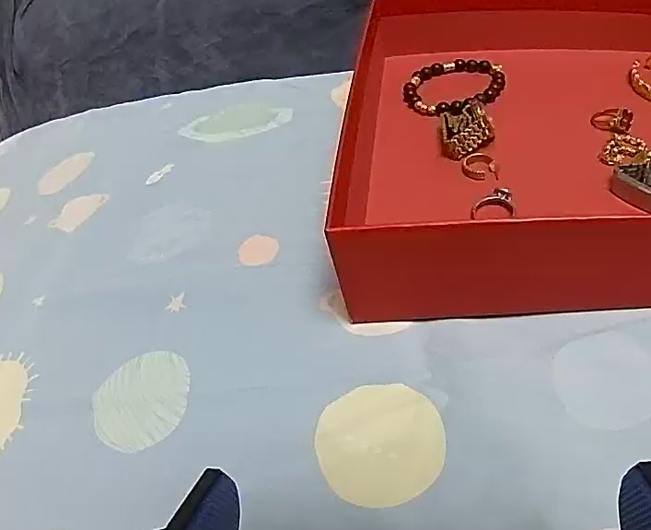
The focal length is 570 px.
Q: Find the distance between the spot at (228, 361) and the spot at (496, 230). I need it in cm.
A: 11.7 cm.
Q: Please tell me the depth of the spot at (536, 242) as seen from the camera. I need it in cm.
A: 18.1 cm.
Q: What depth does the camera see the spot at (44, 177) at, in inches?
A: 15.0 in.
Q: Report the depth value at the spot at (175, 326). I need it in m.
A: 0.246 m.
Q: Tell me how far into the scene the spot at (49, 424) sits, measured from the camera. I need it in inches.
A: 8.8 in.
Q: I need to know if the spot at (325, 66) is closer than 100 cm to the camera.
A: Yes.
